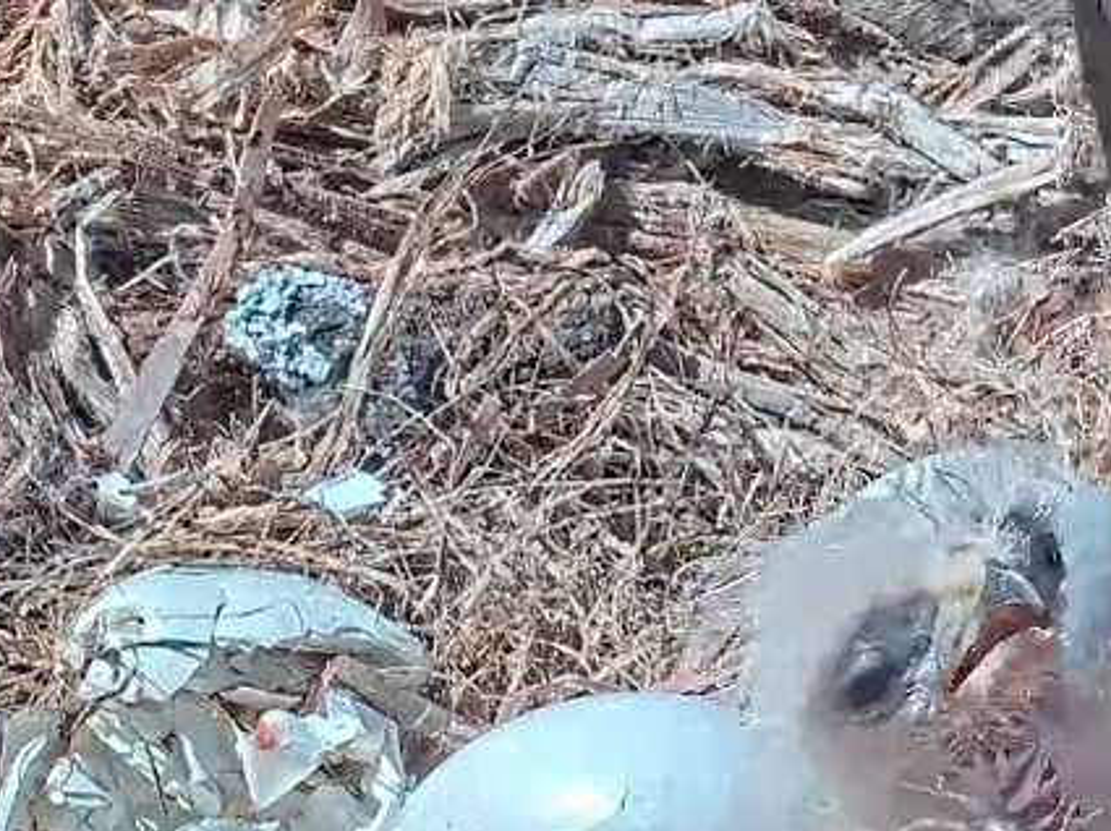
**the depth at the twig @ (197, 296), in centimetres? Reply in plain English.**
Measured from the camera, the twig @ (197, 296) is 53.8 cm away.

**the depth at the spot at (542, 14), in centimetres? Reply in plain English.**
Measured from the camera, the spot at (542, 14) is 59.5 cm away.

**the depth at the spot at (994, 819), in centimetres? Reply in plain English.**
Measured from the camera, the spot at (994, 819) is 41.0 cm away.

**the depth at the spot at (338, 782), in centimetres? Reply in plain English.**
Measured from the camera, the spot at (338, 782) is 44.3 cm away.

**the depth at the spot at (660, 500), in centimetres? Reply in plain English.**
Measured from the camera, the spot at (660, 500) is 51.1 cm away.

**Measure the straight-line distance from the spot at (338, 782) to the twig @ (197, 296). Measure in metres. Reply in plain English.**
The actual distance between the spot at (338, 782) and the twig @ (197, 296) is close to 0.124 m.

